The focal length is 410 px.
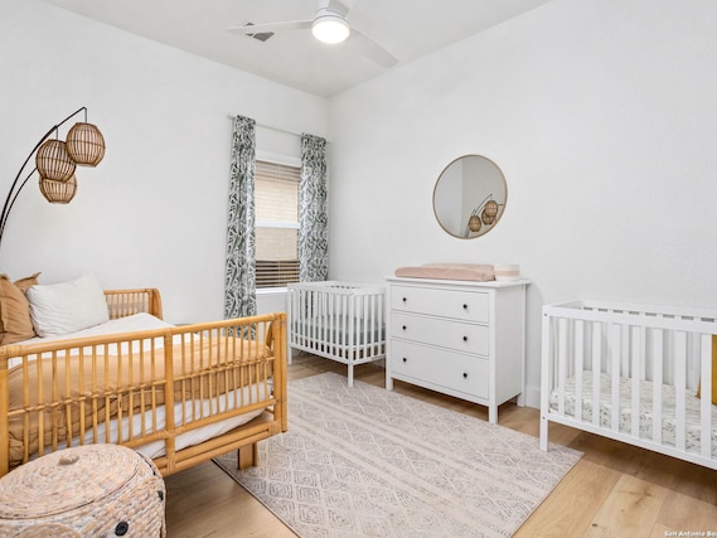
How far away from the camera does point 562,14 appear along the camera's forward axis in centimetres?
268

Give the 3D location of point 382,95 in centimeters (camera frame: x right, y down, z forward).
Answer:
(23, -165, 392)

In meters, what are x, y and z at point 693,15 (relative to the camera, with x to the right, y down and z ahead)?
(1.83, -1.38, 2.20)

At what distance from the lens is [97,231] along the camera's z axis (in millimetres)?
3110

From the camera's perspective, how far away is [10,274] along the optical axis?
2.77m

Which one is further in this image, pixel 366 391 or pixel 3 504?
pixel 366 391

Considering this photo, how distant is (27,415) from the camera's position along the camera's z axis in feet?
4.43

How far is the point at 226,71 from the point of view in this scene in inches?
147

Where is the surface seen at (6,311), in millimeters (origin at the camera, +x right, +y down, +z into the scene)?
(-1875, 229, 2254)

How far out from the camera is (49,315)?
2448 millimetres

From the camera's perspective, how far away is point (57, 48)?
115 inches

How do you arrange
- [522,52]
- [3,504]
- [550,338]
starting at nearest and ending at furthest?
1. [3,504]
2. [550,338]
3. [522,52]

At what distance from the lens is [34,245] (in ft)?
9.35

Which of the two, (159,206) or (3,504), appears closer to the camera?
(3,504)

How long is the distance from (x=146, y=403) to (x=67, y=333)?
1294 millimetres

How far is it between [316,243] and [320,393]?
168 centimetres

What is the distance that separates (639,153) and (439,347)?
1.71 m

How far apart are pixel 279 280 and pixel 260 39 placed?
6.98 ft

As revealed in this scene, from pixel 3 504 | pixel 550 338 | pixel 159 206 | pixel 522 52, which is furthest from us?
pixel 159 206

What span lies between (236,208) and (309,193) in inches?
32.6

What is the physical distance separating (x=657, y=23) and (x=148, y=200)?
144 inches

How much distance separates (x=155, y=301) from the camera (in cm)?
320

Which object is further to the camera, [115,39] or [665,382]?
[115,39]
